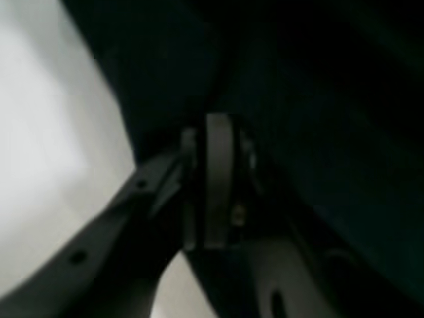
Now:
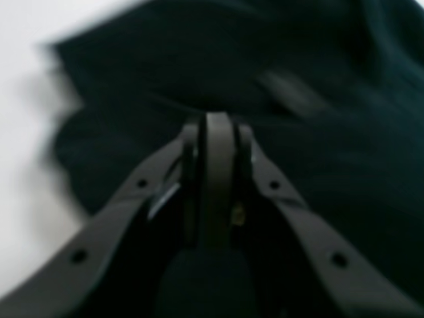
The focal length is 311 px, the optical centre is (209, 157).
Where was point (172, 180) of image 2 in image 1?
on the gripper
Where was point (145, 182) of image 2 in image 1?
on the gripper
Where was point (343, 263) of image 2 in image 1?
on the gripper
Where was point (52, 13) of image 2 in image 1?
out of view
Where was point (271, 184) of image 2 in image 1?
on the gripper
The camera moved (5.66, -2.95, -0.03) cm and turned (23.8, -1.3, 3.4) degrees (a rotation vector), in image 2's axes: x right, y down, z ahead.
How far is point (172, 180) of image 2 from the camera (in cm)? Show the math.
Match in image 1: it moves with the camera, so can't triangulate
Depth ~ 9.1 cm
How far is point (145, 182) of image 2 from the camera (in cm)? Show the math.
Match in image 1: it moves with the camera, so can't triangulate
Depth ~ 8.9 cm
